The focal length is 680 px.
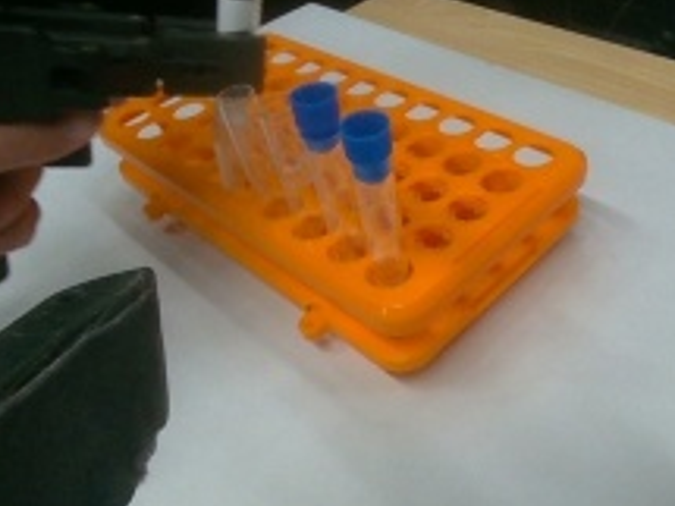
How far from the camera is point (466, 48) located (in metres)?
0.51

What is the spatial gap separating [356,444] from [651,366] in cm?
11.9

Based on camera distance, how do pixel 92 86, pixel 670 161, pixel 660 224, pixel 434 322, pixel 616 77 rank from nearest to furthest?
pixel 92 86 → pixel 434 322 → pixel 660 224 → pixel 670 161 → pixel 616 77

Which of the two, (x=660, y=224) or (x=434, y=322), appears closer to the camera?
(x=434, y=322)

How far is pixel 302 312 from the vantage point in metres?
0.32

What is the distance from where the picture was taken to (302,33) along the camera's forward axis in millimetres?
540

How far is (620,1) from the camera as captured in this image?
1438mm

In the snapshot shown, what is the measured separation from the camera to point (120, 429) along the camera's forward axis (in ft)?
0.26

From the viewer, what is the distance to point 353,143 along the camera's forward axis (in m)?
0.21

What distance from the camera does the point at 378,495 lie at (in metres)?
0.24

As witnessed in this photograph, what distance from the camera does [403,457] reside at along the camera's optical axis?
0.25 m

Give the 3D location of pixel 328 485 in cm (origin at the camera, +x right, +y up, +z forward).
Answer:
(-0.3, -8.5, 25.1)

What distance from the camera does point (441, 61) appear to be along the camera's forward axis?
0.47m

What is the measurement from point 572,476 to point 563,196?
4.48 inches

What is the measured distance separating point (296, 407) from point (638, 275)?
0.521 ft

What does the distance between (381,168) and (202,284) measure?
0.16m

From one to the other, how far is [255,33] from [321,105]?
0.234ft

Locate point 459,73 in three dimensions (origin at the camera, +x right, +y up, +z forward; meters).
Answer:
(0.082, 0.119, 0.448)

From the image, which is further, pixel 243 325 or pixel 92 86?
pixel 243 325

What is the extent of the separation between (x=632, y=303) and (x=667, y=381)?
4.2 centimetres

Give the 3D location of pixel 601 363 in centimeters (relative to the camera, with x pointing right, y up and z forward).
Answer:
(10.5, -4.4, 26.1)

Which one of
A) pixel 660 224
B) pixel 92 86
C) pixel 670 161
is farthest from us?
pixel 670 161
